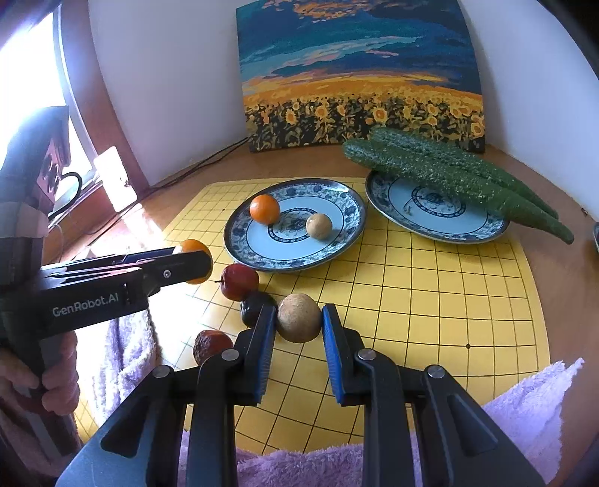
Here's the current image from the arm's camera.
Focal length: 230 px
Quick check: the red fruit near (x=240, y=280) wider than 1 centimeter? Yes or no?
yes

how far between the sunflower painting near (x=329, y=71) and the red fruit near (x=240, y=280)
[cm] Just the number.
41

Which object has the greater depth, the sunflower painting or the red fruit near (x=240, y=280)?
sunflower painting

